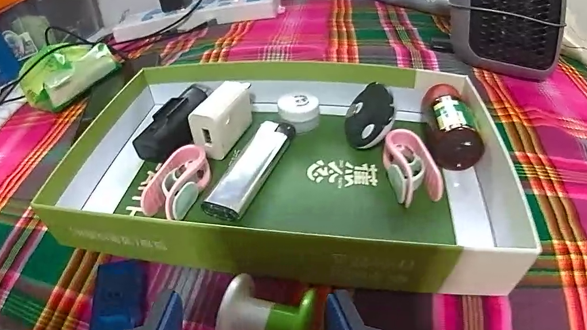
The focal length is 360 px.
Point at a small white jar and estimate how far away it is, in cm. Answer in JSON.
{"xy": [299, 111], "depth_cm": 21.0}
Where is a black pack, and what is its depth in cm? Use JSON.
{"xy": [167, 129], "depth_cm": 21.4}
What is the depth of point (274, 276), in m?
0.155
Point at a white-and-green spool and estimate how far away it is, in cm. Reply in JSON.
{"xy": [265, 327], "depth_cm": 12.3}
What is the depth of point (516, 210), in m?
0.127
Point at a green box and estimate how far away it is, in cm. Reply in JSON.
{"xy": [253, 252], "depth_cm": 14.3}
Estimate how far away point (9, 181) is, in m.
0.271
